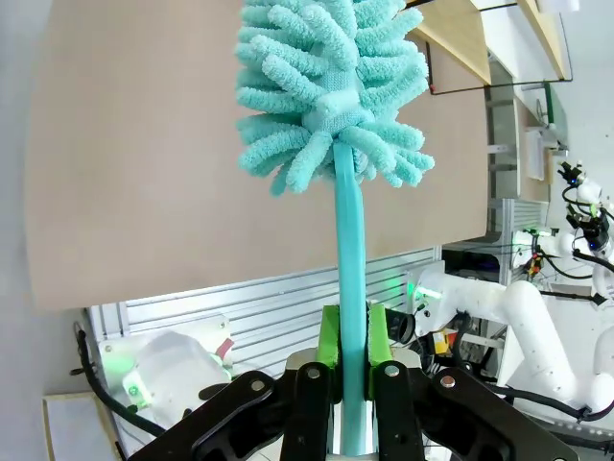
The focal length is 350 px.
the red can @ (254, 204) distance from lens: Not in this picture
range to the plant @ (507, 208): Plant not found
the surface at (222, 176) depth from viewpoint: 43.9 cm
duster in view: Y
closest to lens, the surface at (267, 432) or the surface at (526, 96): The surface at (267, 432)
